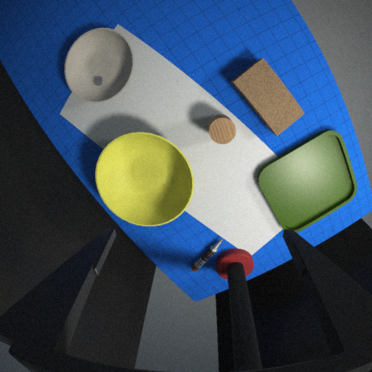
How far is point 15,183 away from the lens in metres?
0.523

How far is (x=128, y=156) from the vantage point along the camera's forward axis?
43.6cm

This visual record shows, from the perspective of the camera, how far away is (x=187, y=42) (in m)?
0.352

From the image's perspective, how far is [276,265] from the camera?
21.13 inches

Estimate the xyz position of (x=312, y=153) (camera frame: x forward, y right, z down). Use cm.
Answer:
(41.1, 24.6, -6.5)

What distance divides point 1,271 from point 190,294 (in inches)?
18.77

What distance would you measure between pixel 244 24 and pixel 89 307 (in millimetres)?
723

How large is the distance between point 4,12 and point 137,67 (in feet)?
1.254

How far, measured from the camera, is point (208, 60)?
36.3 centimetres

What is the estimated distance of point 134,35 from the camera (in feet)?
1.147

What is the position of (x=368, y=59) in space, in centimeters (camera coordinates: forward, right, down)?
(99.8, 111.3, -78.8)

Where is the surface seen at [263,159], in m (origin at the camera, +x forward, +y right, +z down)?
(0.428, 0.145, -0.051)

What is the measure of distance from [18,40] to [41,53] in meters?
0.082

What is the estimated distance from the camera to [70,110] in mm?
411

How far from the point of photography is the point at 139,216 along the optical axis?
451 mm

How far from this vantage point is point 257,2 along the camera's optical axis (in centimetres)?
30.9

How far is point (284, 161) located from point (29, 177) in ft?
2.160
